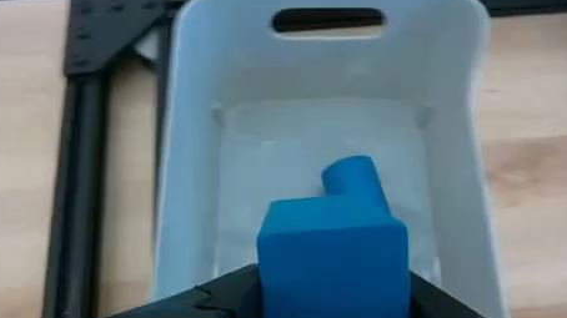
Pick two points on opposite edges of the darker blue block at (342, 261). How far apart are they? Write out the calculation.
Physical span ≈ 2.9 cm
Endpoints: (259, 267), (409, 257)
Apparent span = √((409 − 259)² + (267 − 257)²) = 150 px
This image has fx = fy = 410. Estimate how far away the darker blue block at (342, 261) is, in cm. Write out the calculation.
Depth = focal length × physical span / apparent span = 410 × 2.9 / 150 = 7.9 cm
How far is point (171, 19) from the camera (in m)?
0.256
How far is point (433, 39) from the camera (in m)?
0.197
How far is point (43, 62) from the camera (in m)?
0.268
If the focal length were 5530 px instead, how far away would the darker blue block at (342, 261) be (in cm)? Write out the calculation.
Depth = focal length × physical span / apparent span = 5530 × 2.9 / 150 = 106.9 cm
